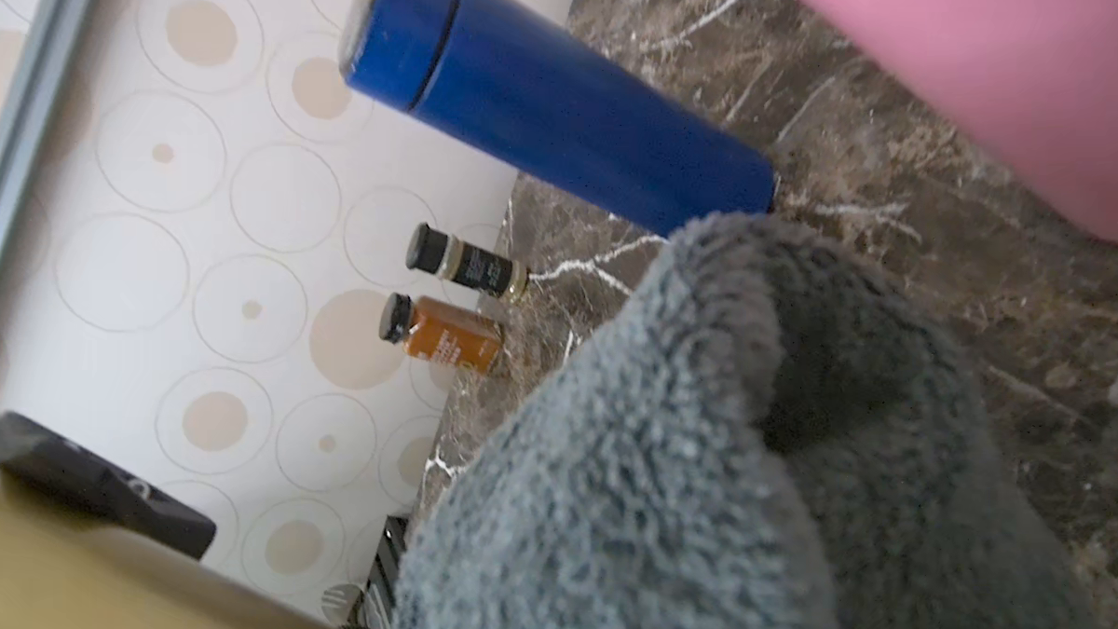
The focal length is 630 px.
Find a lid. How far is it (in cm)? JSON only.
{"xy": [398, 20], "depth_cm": 24.3}
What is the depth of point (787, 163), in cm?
33.9
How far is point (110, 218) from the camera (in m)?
0.576
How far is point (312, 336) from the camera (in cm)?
66.7
